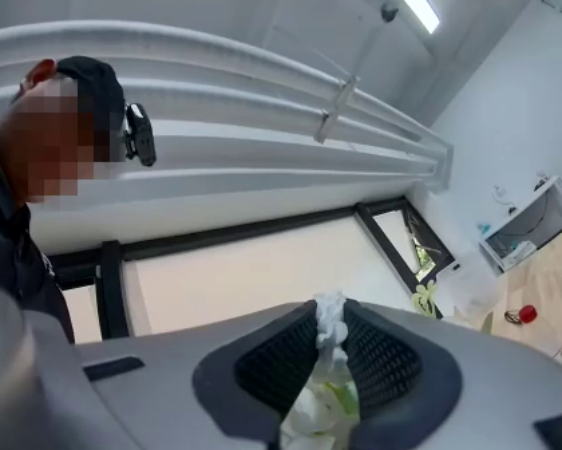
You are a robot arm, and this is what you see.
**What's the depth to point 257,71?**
66.4 cm

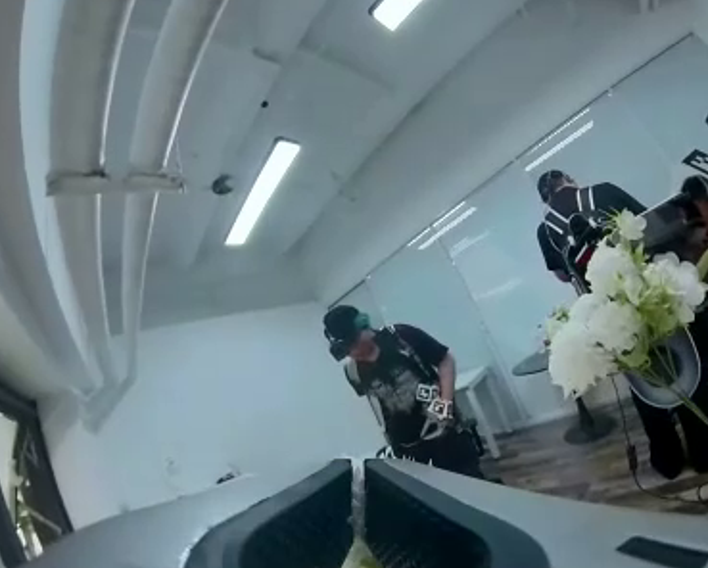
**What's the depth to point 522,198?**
246.8 cm

